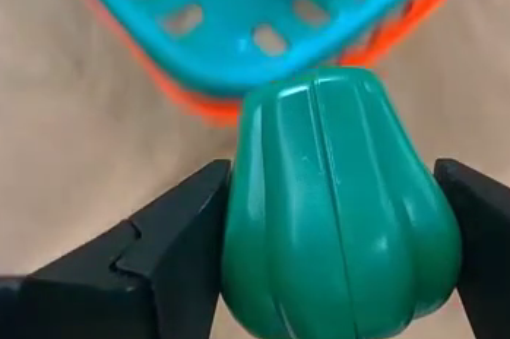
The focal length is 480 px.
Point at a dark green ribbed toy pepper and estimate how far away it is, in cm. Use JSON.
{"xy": [342, 235], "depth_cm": 8.3}
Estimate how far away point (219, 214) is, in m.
0.091
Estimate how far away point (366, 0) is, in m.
0.184
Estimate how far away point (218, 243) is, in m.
0.090
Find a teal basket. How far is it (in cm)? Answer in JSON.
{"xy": [241, 12], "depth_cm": 25.6}
